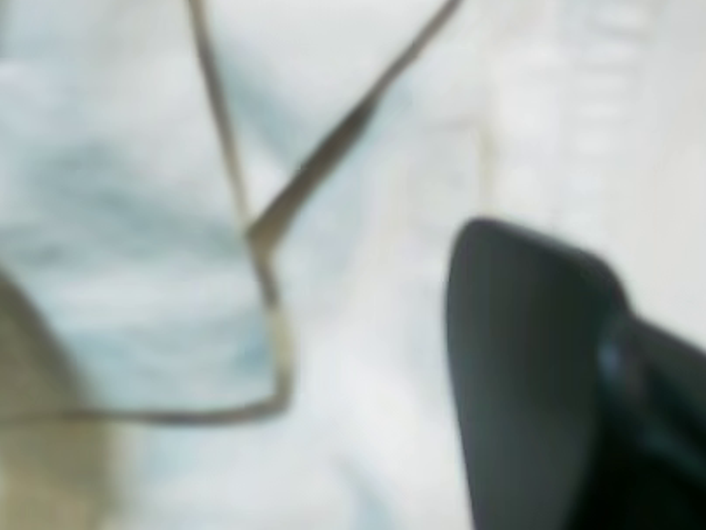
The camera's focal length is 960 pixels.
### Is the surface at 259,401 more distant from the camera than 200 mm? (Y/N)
N

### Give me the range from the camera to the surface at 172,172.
126 mm

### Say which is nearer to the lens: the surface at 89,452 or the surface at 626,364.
the surface at 626,364

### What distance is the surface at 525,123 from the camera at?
146 mm

